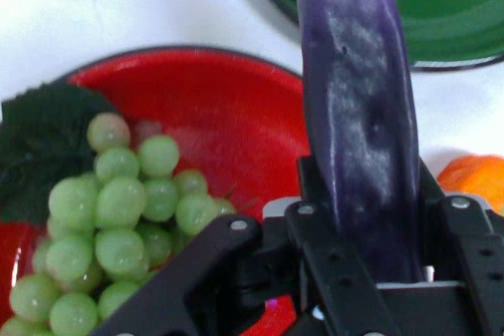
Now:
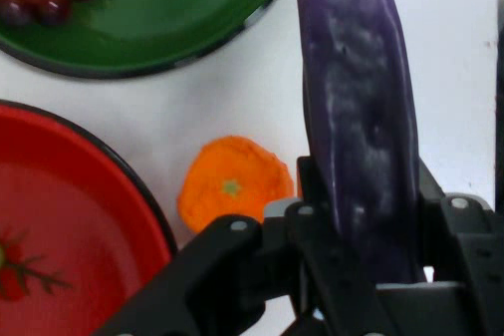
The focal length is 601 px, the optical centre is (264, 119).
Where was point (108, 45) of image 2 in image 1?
hidden
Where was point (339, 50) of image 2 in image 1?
moved
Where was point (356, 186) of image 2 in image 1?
moved
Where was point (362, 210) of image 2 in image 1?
moved
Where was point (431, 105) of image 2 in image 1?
out of view
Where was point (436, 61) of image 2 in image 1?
out of view
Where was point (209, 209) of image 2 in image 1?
hidden
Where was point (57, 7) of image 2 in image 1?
out of view
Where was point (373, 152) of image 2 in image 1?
moved
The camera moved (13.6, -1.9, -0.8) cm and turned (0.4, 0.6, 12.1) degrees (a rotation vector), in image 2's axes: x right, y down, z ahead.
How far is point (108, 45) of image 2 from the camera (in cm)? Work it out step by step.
In image 1: hidden, so can't triangulate
Depth ≈ 34.2 cm
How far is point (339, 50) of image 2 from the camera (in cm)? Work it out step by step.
In image 1: it moved, so can't triangulate
Depth ≈ 16.2 cm
